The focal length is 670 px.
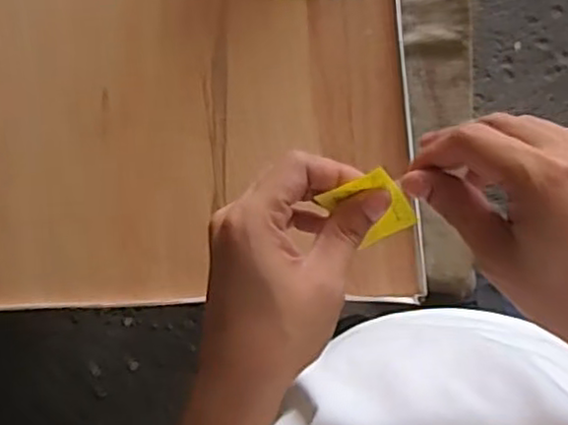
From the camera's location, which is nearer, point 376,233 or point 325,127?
point 376,233

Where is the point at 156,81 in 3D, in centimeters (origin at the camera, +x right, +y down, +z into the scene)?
(-13.1, -13.5, 65.9)

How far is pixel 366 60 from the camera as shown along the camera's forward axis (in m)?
0.661

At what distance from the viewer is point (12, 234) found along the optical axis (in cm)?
66.5

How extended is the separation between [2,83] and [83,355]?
2.917 feet

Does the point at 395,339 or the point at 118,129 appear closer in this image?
the point at 395,339

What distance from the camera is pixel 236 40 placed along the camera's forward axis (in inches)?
25.98

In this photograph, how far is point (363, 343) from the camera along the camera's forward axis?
55.6cm

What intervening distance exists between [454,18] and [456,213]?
394 millimetres

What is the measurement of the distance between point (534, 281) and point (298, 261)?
0.106 metres

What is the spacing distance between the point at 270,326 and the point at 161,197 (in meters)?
0.371

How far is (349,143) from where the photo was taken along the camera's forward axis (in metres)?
0.664

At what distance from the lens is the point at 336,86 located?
66.4 centimetres

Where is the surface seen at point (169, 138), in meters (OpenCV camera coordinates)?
(-0.117, -0.077, 0.663)

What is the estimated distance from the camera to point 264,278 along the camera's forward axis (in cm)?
32.0

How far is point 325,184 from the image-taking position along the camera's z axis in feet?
1.124

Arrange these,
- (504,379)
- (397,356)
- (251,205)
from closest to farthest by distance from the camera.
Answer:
1. (251,205)
2. (504,379)
3. (397,356)

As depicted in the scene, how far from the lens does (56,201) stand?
665mm

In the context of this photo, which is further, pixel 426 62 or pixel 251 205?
pixel 426 62

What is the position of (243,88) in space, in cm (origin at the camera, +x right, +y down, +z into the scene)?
(-4.2, -12.7, 66.3)

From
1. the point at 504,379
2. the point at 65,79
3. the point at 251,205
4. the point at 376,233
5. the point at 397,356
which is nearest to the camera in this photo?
the point at 251,205

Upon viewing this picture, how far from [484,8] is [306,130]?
954 mm

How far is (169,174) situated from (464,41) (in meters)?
0.321
